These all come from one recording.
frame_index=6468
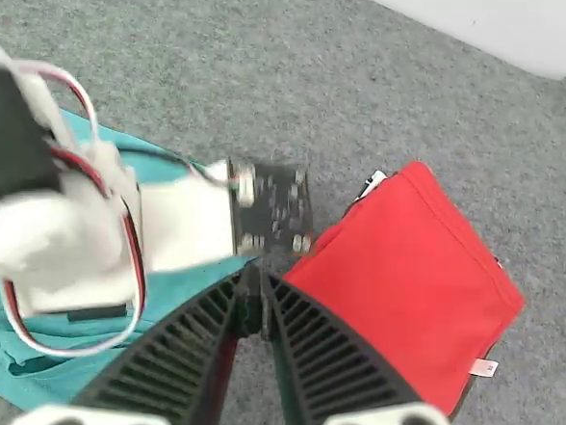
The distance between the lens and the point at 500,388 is 389 mm.
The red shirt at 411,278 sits 326 mm from the camera.
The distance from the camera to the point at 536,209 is 487 mm.
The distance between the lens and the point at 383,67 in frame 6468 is 480 mm.
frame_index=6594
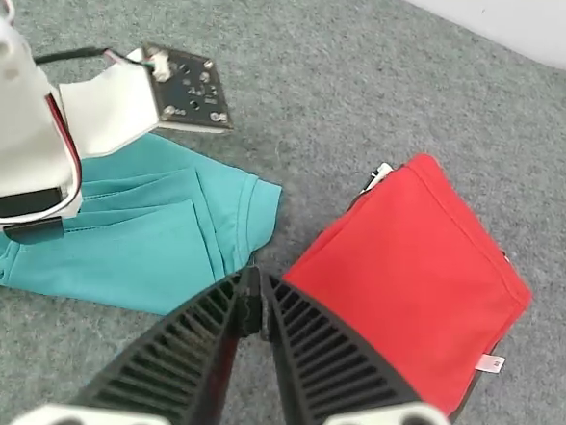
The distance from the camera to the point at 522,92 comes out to 530 mm.
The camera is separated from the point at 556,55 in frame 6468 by 550 mm.
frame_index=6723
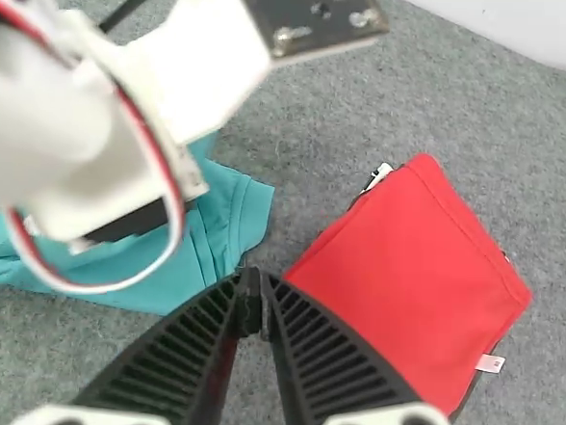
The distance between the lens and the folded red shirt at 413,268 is 322 mm.
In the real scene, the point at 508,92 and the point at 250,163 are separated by 352 mm, point to point.
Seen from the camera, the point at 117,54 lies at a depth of 124 mm.
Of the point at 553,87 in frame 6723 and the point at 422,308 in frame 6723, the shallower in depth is the point at 422,308 in frame 6723.
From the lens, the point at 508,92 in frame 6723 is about 521 mm away.
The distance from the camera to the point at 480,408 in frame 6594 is 370 mm.
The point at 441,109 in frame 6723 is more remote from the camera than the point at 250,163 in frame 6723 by 102 mm.
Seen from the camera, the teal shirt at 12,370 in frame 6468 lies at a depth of 270 mm.
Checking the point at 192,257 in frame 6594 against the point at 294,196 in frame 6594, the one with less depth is the point at 192,257 in frame 6594.
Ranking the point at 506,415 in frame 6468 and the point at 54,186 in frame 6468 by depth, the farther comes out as the point at 506,415 in frame 6468.
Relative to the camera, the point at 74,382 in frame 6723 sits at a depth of 277 mm.
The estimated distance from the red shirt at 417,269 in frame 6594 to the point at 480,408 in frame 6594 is 150 mm.
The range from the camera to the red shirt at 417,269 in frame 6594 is 322 mm.
